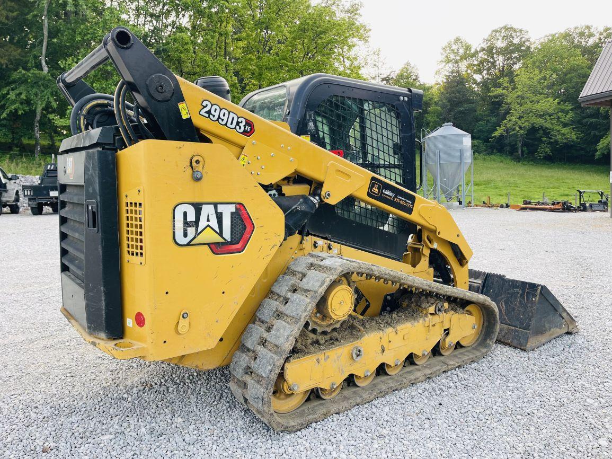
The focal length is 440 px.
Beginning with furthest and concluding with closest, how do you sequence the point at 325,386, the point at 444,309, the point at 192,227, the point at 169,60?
the point at 169,60 → the point at 444,309 → the point at 325,386 → the point at 192,227

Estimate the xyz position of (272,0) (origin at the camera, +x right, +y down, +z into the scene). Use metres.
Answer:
(-1.85, -12.53, 24.03)

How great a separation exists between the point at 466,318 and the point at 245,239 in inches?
93.3

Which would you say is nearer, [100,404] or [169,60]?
[100,404]

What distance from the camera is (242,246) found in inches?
113

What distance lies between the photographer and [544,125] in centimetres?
4869

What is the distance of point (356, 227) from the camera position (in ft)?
12.8

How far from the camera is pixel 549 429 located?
2.97 metres

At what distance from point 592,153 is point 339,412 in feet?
185

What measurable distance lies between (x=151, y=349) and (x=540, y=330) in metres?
3.81

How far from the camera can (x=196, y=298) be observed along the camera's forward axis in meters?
2.70

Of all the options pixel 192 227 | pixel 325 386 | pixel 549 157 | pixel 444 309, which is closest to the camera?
pixel 192 227

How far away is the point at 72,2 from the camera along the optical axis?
973 inches

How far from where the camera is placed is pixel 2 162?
2461 cm

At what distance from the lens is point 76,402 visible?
11.1 feet

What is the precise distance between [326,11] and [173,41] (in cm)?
875

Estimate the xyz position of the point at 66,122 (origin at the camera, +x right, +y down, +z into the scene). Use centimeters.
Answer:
(-1123, -503, 2059)

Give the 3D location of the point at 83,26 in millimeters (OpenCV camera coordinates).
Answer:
(-11033, -10048, 21781)

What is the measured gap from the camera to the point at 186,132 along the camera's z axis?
2.74 metres

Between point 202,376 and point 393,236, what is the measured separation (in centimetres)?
215

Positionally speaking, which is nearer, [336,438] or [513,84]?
[336,438]

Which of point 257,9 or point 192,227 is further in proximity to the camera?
point 257,9

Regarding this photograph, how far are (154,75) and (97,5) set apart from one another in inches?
938
